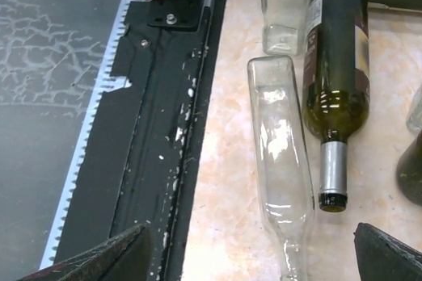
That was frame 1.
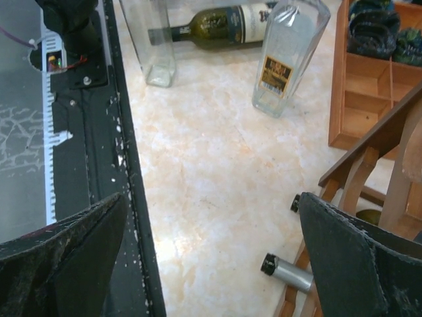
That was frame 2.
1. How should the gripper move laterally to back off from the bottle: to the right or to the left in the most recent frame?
left
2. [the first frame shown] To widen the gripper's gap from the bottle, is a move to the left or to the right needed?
left
